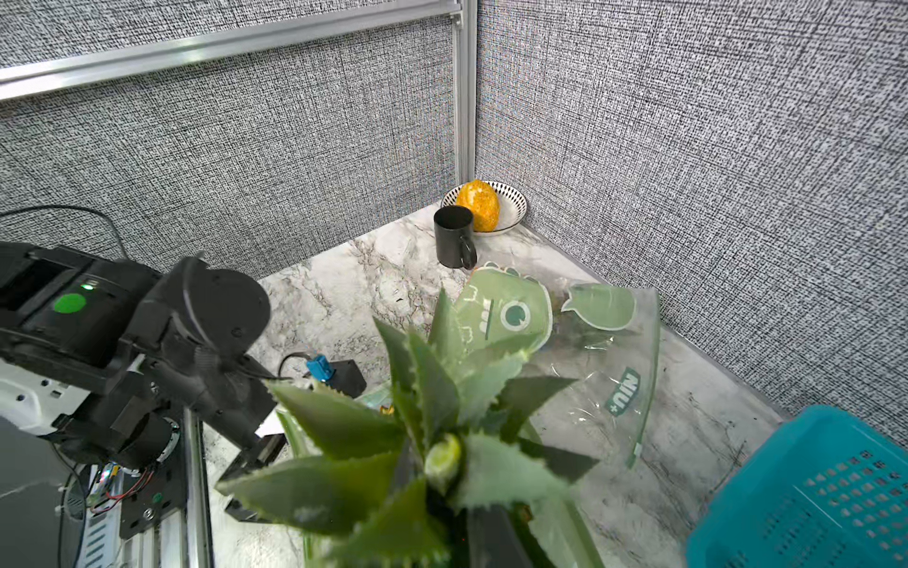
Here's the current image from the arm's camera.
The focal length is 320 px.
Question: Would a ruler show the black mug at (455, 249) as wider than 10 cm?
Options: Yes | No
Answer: No

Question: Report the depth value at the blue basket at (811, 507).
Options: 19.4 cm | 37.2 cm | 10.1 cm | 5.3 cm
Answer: 37.2 cm

